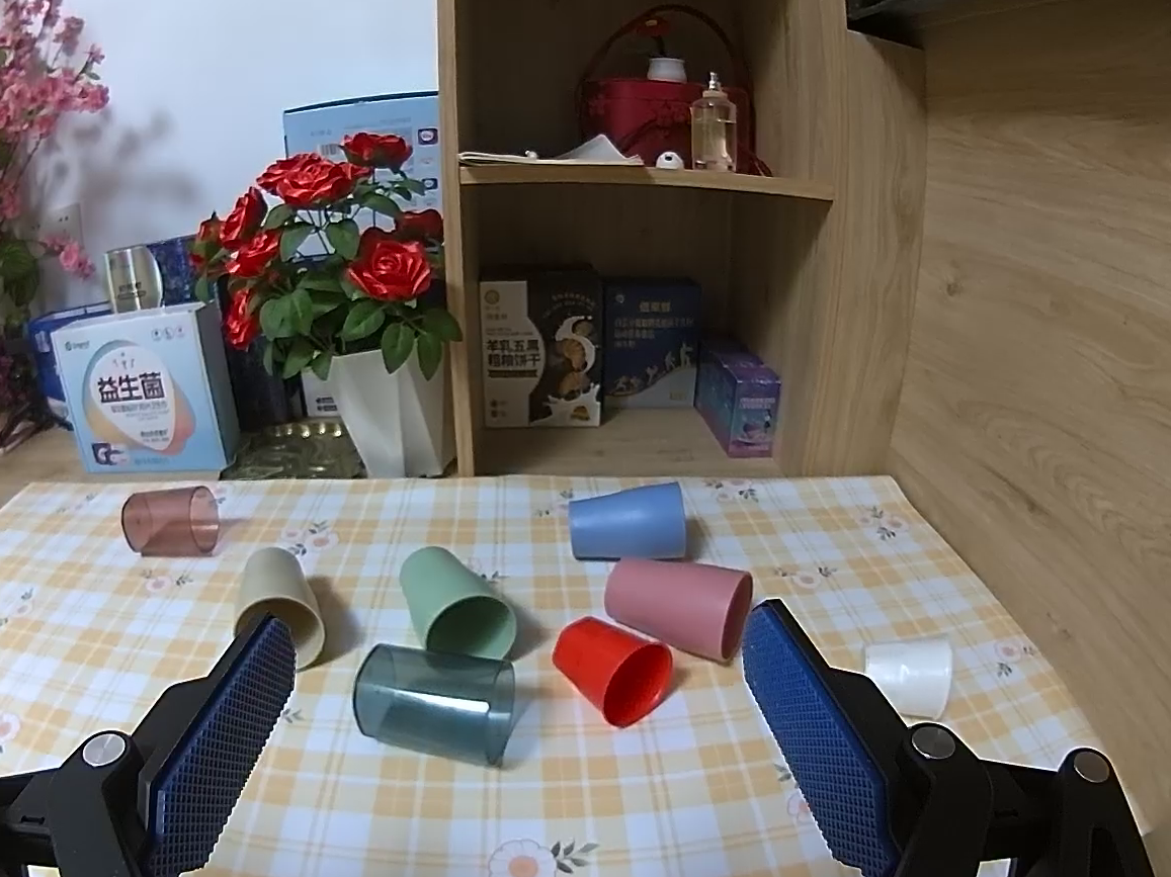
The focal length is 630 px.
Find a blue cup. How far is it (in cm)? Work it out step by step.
Location: (629, 521)
Edge pixels: (568, 532), (686, 519)
Size in the image = √((686 - 568)² + (532 - 519)²) = 119 px
Physical size ≈ 10.7 cm
Distance from the camera = focal length · physical size / size in the image = 630 · 10.7 / 119 = 56.6 cm
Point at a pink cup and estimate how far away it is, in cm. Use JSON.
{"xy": [680, 605], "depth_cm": 43.8}
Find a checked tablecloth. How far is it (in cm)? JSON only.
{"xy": [422, 846], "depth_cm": 31.5}
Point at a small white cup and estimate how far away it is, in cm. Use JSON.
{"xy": [913, 674], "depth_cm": 35.0}
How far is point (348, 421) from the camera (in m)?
0.74
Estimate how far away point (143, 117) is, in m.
0.86
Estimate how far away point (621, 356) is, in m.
0.95
